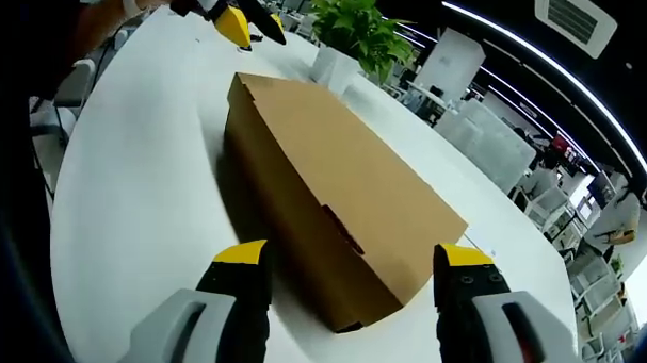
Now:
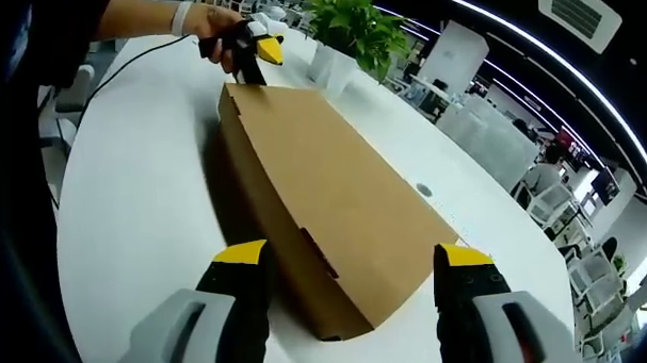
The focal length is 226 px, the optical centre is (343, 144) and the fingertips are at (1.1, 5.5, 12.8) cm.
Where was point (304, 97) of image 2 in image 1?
[313, 90]
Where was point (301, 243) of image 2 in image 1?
[322, 221]
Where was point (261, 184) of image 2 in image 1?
[279, 168]
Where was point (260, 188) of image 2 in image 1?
[278, 174]
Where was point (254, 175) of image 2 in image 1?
[270, 161]
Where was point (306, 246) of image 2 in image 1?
[328, 223]
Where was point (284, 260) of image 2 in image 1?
[299, 245]
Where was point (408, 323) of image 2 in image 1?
[422, 313]
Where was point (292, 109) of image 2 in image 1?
[304, 99]
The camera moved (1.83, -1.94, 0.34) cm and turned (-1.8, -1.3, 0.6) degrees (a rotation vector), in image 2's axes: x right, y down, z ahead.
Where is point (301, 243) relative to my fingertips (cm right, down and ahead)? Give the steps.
Match in image 1: (322, 221)
Lens distortion: too large to triangulate
Estimated depth ≈ 13.9 cm
Right of the camera ≈ -2.8 cm
Down from the camera ≈ 6.6 cm
Offset = (right, down, depth) - fingertips = (-2.8, 6.6, 13.9) - (1.1, 5.5, 12.8) = (-3.9, 1.1, 1.1) cm
If I closed now, would that point be between the fingertips? maybe
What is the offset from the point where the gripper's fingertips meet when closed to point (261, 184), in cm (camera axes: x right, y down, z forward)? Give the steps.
Match in image 1: (279, 168)
Lens distortion: small
With the camera's turn undone = (279, 168) rotated by (1.8, 1.3, -0.6) degrees = (285, 161)
Shift in x = 285 - 261 = 24 px
Pixels from centre = 285 - 343 = -58 px
Depth = (focal length · move right - pixels from centre · move ahead) / shift = (226 · 1.83 - (-58) · 0.34) / 24 = (413.58 - (-19.72)) / 24 = 433.3 / 24 = 18.1 cm
Right of the camera ≈ -6.9 cm
Down from the camera ≈ 3.4 cm
Offset = (right, down, depth) - fingertips = (-6.9, 3.4, 18.1) - (1.1, 5.5, 12.8) = (-8.0, -2.1, 5.3) cm
If I closed now, would that point be between the fingertips? no
